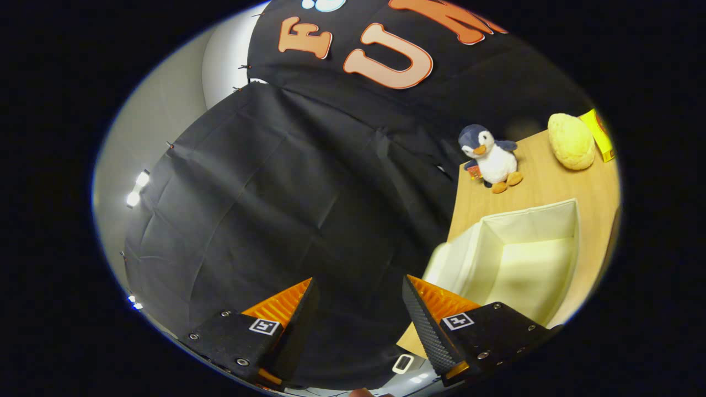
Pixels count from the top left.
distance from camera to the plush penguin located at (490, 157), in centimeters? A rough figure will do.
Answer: Depth: 38 cm.
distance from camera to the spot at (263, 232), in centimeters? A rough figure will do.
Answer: Depth: 71 cm.
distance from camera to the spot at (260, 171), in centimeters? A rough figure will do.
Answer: Depth: 75 cm.
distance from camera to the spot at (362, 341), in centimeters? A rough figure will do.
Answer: Depth: 69 cm.
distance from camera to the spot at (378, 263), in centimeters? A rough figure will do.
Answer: Depth: 80 cm.
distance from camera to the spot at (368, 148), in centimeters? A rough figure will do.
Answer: Depth: 86 cm.
